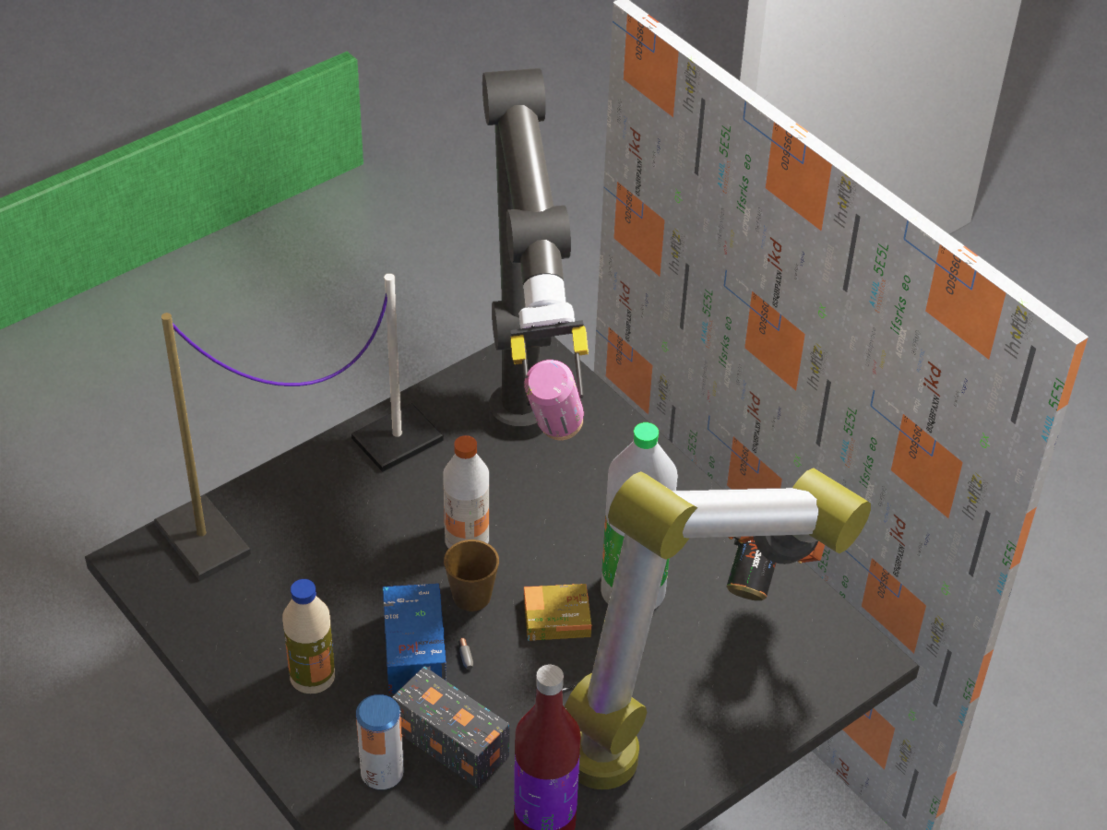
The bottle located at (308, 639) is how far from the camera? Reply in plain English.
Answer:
About 2.47 metres from the camera.
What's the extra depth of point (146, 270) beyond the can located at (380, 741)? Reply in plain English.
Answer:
About 1.61 metres further away.
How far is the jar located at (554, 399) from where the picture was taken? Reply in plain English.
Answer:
2.40 metres, roughly.
